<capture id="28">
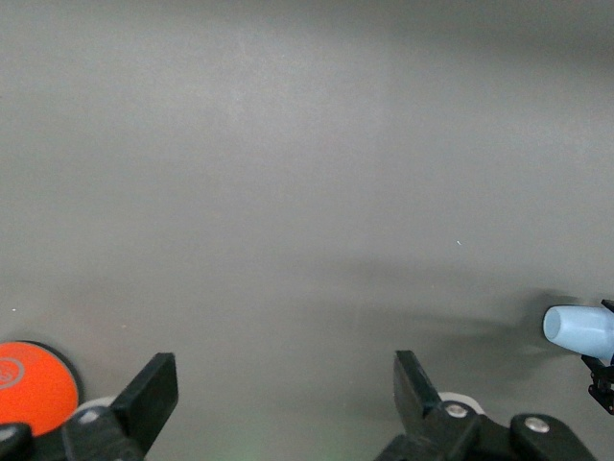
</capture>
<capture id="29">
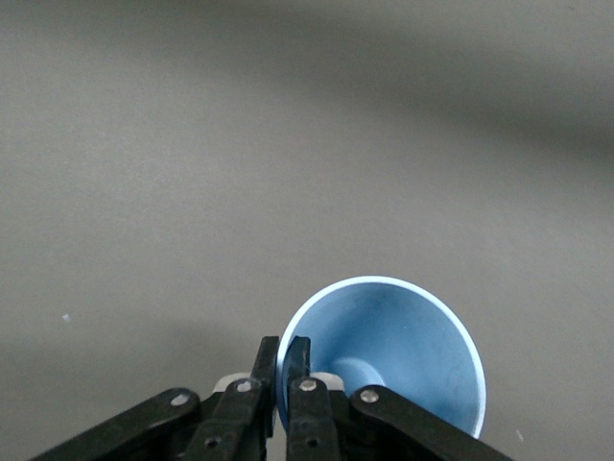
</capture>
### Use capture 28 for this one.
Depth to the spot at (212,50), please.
about 520mm

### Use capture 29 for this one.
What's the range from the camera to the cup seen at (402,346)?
about 185mm

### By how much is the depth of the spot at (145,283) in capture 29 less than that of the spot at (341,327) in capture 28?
230mm

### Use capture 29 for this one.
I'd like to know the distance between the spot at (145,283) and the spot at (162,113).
about 174mm

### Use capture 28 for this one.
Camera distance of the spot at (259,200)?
about 556mm

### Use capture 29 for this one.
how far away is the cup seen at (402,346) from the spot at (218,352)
about 223mm

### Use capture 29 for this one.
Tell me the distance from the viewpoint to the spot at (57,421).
about 336mm

